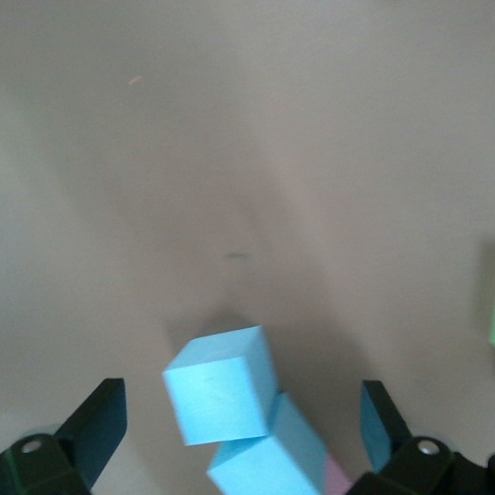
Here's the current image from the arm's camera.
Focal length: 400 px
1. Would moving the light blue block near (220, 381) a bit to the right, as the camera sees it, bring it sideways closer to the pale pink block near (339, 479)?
Yes
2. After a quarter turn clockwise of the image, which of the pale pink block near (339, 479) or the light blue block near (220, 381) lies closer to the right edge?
The light blue block
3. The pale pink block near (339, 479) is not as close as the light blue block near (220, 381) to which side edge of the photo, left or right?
Left
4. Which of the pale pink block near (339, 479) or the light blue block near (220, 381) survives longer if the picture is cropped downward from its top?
The pale pink block
